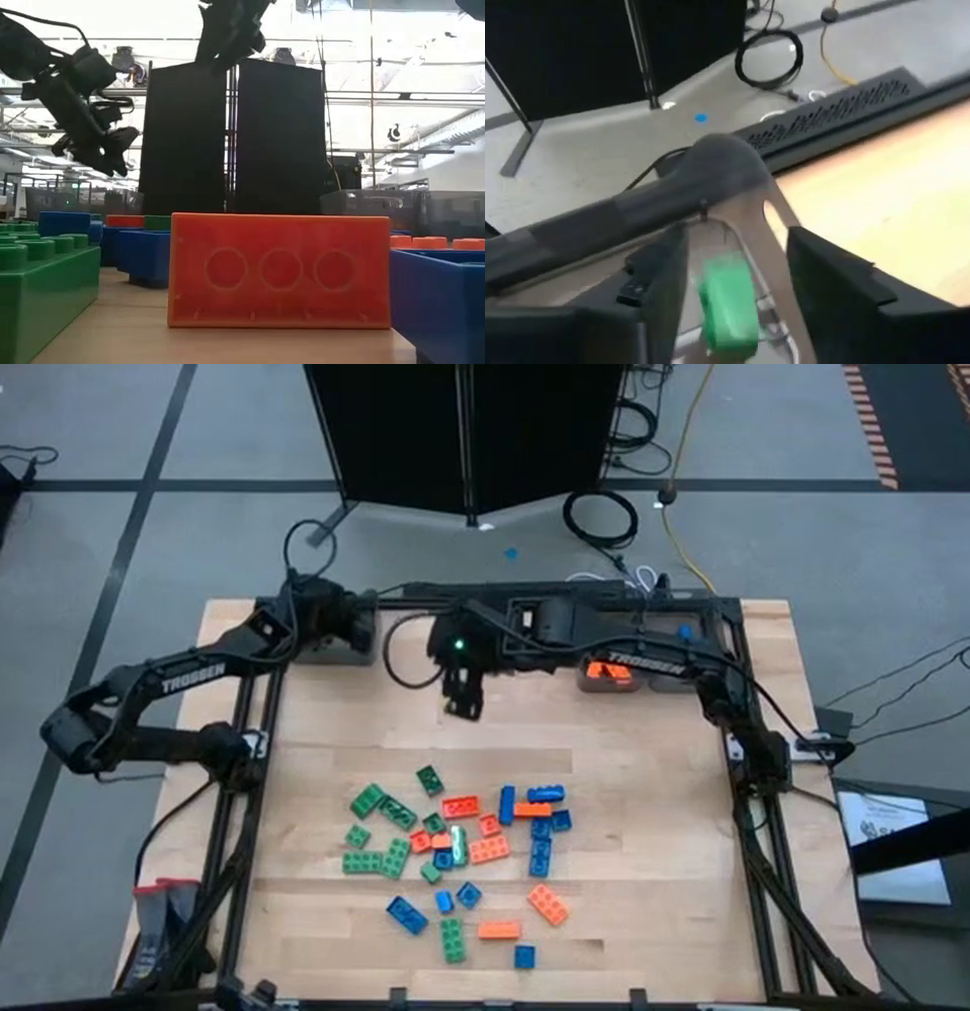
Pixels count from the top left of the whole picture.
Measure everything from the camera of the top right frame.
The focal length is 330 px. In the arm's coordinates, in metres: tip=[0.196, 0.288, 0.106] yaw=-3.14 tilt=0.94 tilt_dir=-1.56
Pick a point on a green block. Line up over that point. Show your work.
Green block: pixel (725, 302)
Going straight down, the gripper lands at: (736, 282)
Error right in the picture ~ -0.005 m
Error up in the picture ~ -0.010 m
Picture right, in the arm's axes = (cos(yaw), sin(yaw)) = (cos(-3.14), sin(-3.14)) = (-1.000, -0.002)
Picture up, in the arm's axes = (-sin(yaw), cos(yaw)) = (0.002, -1.000)
Move = error right * picture right + error up * picture up = -0.005 * (-1.000, -0.002) + (-0.010) * (0.002, -1.000) = (0.005, 0.010) m
Target = tip + move = (0.196, 0.288) + (0.005, 0.010) = (0.201, 0.298) m
Distance to move = sqrt(0.005**2 + 0.010**2) = 0.011 m
Lined up to begin with (within 0.02 m)? 0.011 < 0.02, so yes
